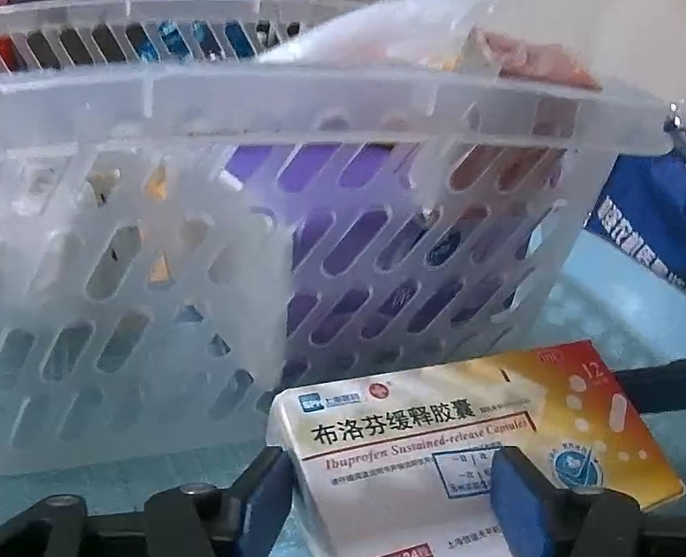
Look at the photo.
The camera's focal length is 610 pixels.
[request] I'm checking: pixel 462,388 further than 400 mm from the camera? Yes or no?
[reply] no
[request] From where the camera is, is pixel 464,380 the more distant one compared to pixel 439,472? Yes or no?
[reply] yes
[request] So how far away from us is pixel 131,261 in this picture (mm)?
[reply] about 152 mm
[request] Which of pixel 232,346 and pixel 200,211 is at the greater distance from the camera?
[reply] pixel 232,346
